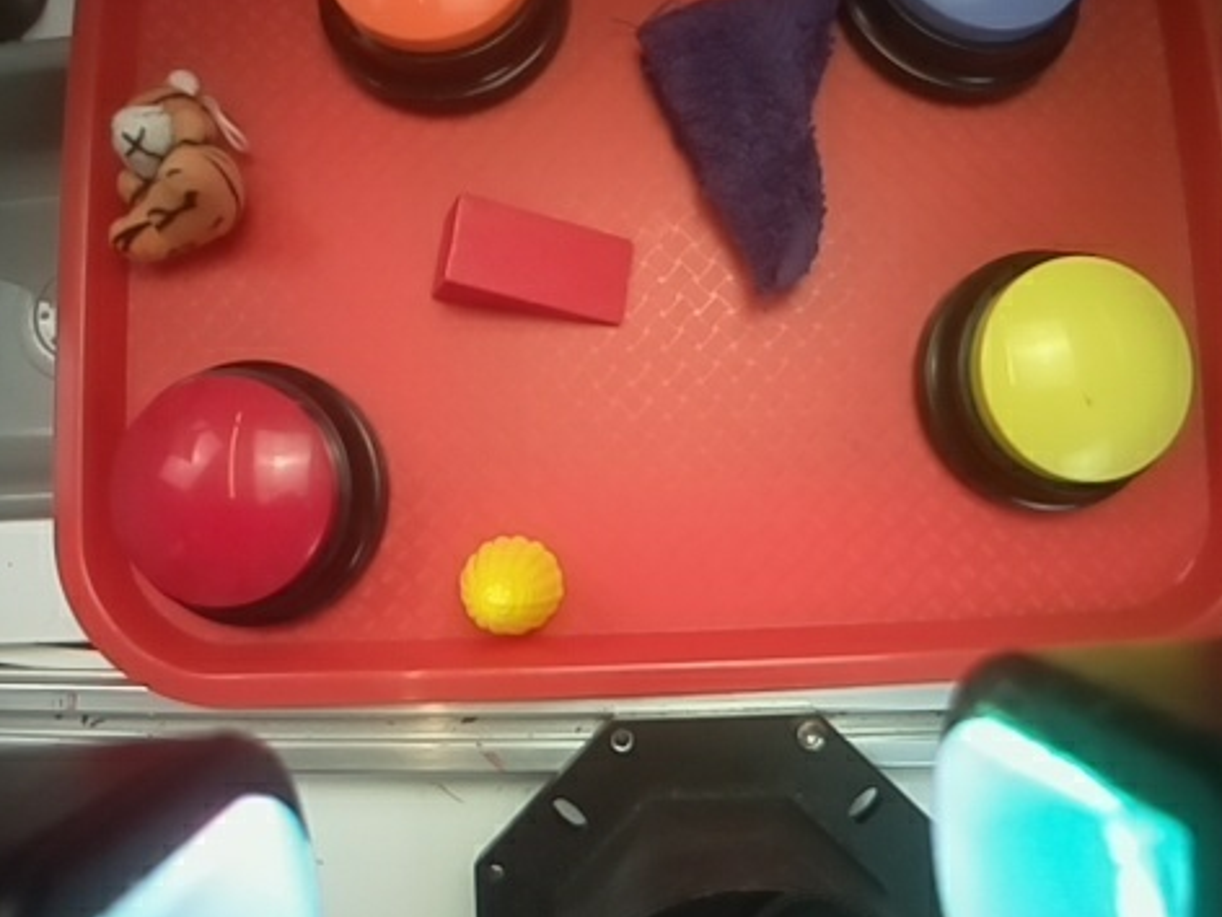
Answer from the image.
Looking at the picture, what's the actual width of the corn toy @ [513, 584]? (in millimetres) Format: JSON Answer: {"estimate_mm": 32}
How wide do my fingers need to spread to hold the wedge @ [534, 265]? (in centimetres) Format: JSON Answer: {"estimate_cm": 3.1}
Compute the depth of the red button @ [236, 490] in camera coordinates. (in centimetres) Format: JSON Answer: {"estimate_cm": 25.2}
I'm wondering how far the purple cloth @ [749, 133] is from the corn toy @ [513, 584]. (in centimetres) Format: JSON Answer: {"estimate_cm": 15.8}
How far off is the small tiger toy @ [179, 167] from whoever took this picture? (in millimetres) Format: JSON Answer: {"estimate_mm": 269}
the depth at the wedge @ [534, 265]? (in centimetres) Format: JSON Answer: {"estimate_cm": 27.5}
